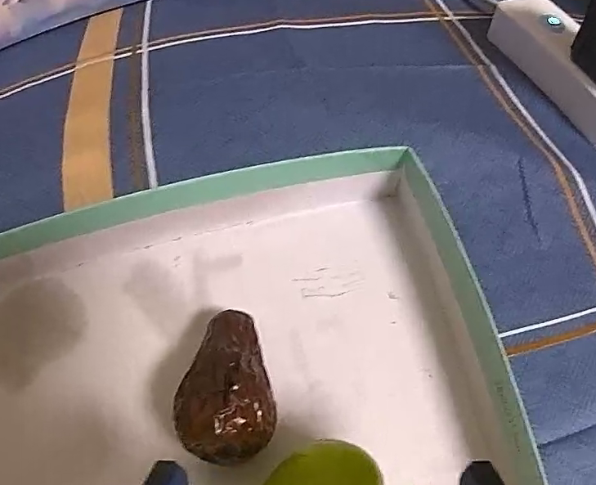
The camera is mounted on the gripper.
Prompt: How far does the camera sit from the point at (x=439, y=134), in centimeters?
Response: 24.3 cm.

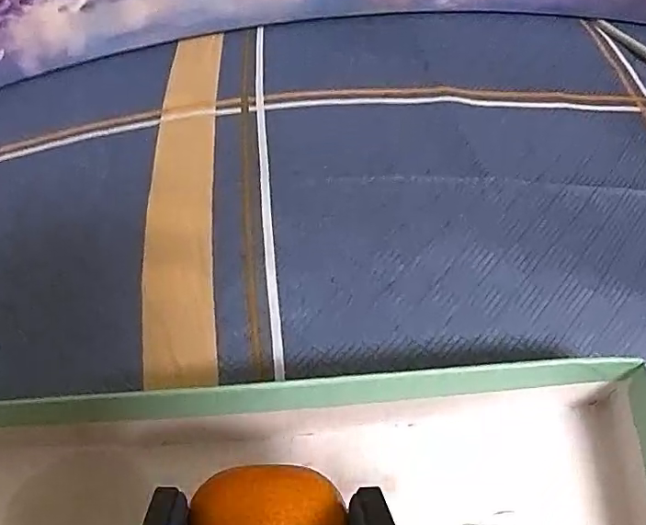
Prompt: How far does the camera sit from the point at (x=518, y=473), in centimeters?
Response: 15.6 cm.

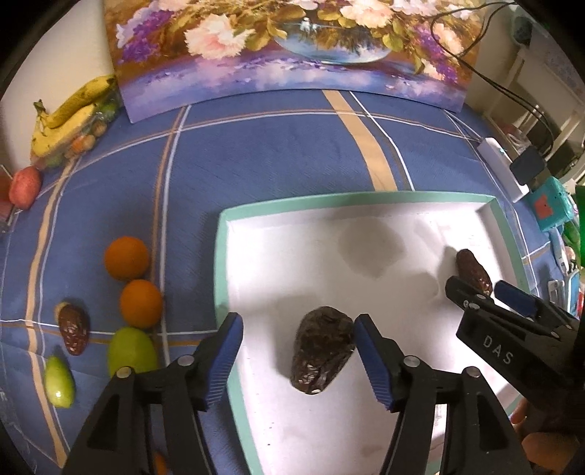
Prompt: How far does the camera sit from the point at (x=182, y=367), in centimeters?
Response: 7.0 cm.

